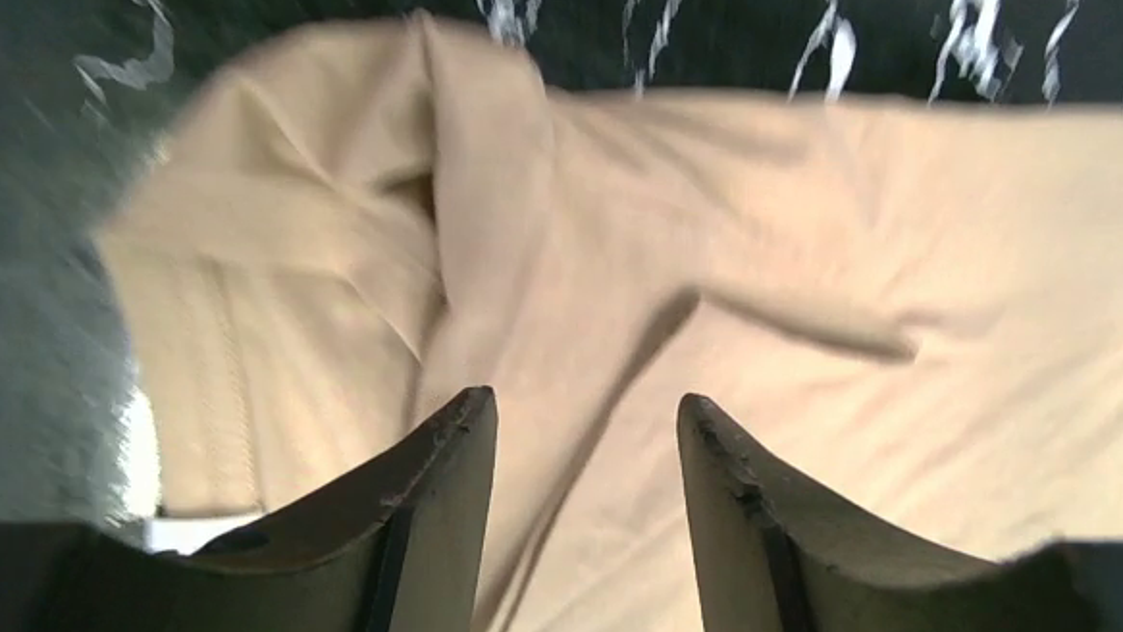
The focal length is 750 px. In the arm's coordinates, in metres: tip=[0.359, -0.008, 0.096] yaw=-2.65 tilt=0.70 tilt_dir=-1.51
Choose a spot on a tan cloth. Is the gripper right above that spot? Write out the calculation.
Tan cloth: pixel (946, 305)
Where the gripper would land: (515, 333)
Gap right in the image ≈ 0.167 m
Gap up in the image ≈ -0.008 m, ignoring height (the point only appears above the landing spot because of the viewpoint)
Image right, in the arm's axes = (cos(yaw), sin(yaw)) = (cos(-2.65), sin(-2.65)) = (-0.882, -0.472)
Image up, in the arm's axes = (-sin(yaw), cos(yaw)) = (0.472, -0.882)
Move = gap right × image right + gap up × image up = 0.167 × (-0.882, -0.472) + (-0.008) × (0.472, -0.882) = (-0.151, -0.072) m
Goal = tip + move = (0.359, -0.008) + (-0.151, -0.072) = (0.208, -0.080) m
Length of the move = √((-0.151)² + (-0.072)²) = 0.167 m
Lined up (within 0.02 m)? 0.167 ≥ 0.02, so no
